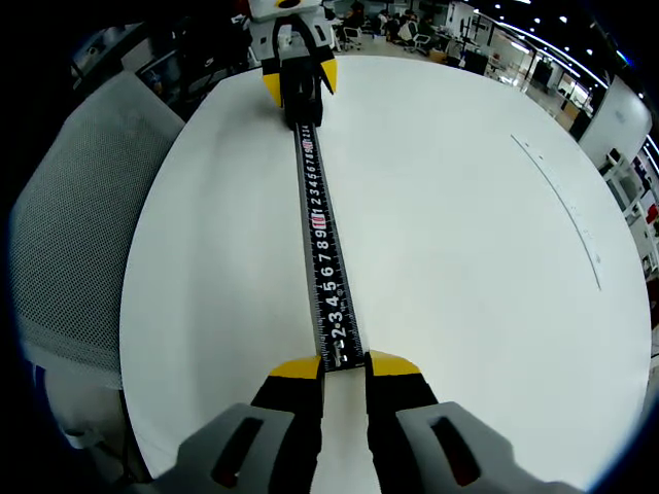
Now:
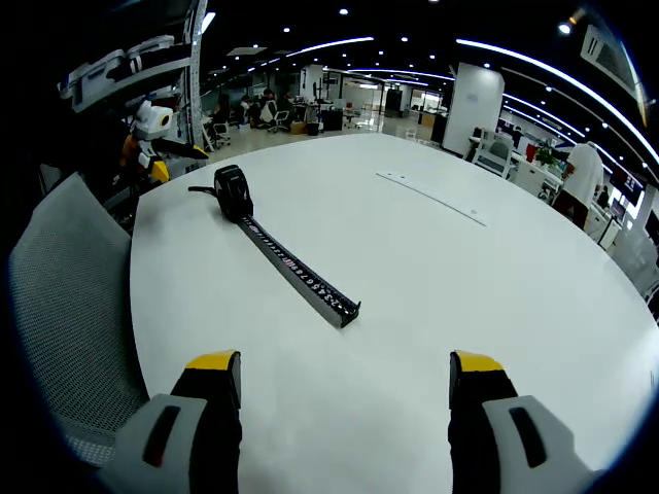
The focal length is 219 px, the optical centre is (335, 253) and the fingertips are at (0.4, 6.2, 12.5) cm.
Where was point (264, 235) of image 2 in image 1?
[315, 159]
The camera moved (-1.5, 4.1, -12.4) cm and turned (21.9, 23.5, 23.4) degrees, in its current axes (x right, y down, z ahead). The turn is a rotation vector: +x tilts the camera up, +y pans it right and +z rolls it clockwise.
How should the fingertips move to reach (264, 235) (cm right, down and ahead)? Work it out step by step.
Match in image 1: (315, 159)
Lens distortion: small
With the camera's turn undone = (315, 159) rotated by (-21.9, -23.5, -23.4) degrees = (199, 276)
Shift in x = 199 - 264 = -65 px
Pixels from centre = 199 - 335 = -136 px
Depth = (focal length * move right - pixels from centre * move ahead) / shift = (219 * (-1.5) - (-136) * (-12.4)) / (-65) = (-328.5 - 1686.4) / (-65) = -2014.9 / (-65) = 31.0 cm
Right of the camera: about -10.6 cm
Down from the camera: about -2.7 cm
From the fingertips = (right, down, depth) - fingertips = (-10.6, -2.7, 31.0) - (0.4, 6.2, 12.5) = (-11.0, -8.9, 18.5) cm
Between the fingers? no
